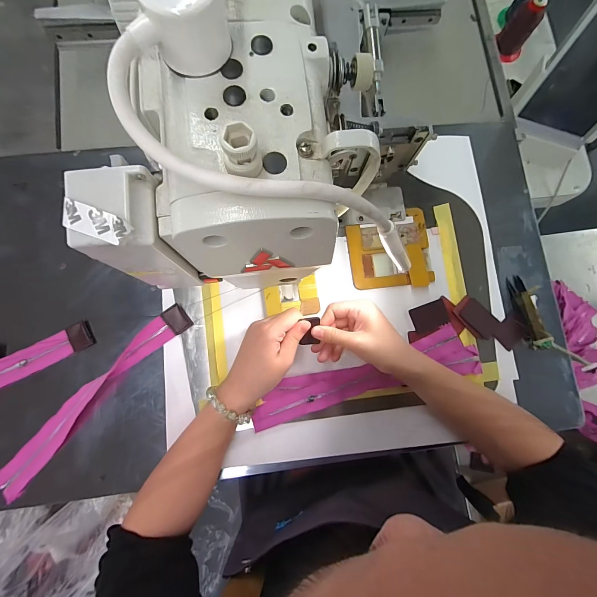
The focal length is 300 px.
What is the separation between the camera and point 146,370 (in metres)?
0.392

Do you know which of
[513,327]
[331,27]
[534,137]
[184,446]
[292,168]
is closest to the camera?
[292,168]

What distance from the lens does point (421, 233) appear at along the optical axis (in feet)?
1.415

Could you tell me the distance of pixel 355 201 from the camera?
0.556ft

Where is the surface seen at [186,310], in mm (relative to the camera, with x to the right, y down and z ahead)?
(-149, 16, 406)

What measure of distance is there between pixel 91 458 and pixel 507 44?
3.416 feet

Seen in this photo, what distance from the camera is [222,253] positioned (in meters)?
0.193

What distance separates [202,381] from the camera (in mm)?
395

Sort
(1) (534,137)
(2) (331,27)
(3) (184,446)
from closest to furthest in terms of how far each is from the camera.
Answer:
(3) (184,446) < (2) (331,27) < (1) (534,137)

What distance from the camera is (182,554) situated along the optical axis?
1.126 ft

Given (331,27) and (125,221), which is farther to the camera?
(331,27)

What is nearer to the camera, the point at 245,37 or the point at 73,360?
the point at 245,37

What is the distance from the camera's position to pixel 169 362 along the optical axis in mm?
395

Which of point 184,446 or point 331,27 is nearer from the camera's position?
point 184,446

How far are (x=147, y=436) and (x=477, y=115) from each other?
669mm

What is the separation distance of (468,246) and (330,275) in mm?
207

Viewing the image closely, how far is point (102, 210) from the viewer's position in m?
0.165

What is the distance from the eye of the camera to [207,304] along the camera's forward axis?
0.408 metres

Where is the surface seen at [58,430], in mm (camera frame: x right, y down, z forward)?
(-294, 161, 372)

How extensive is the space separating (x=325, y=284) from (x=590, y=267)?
729 millimetres

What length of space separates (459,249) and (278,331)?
0.963ft

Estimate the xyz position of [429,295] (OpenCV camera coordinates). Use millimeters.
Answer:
(181, -4, 422)

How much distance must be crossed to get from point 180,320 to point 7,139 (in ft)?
1.191
